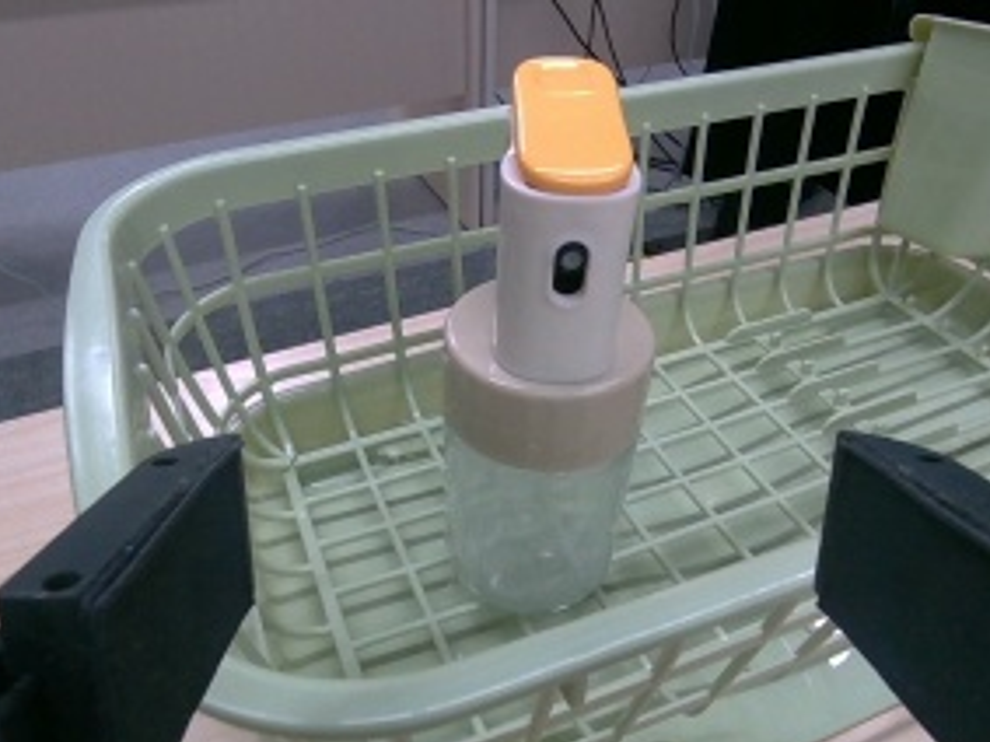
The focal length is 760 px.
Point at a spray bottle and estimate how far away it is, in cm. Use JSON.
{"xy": [550, 341], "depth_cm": 18.9}
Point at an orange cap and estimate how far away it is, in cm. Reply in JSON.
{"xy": [571, 138], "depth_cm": 17.0}
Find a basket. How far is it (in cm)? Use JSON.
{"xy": [446, 715], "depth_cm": 11.8}
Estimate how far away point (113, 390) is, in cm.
17.5
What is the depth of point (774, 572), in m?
0.136
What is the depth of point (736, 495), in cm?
31.5
